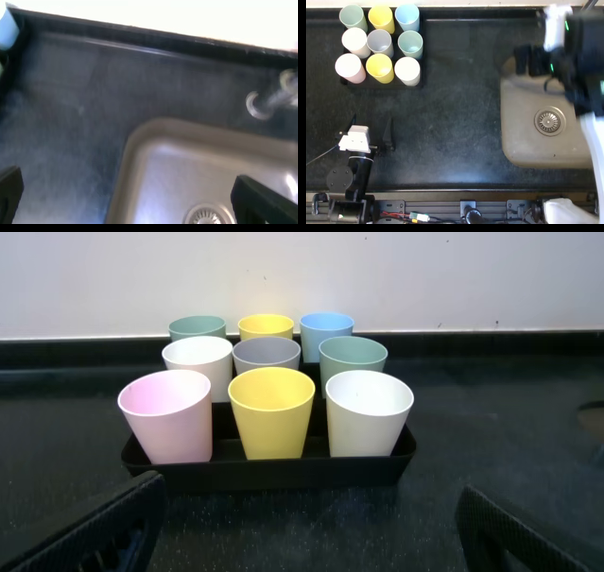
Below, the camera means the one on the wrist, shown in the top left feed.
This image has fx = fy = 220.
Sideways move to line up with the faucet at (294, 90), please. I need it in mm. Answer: right by 224 millimeters
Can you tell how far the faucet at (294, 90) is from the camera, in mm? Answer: about 294 millimeters
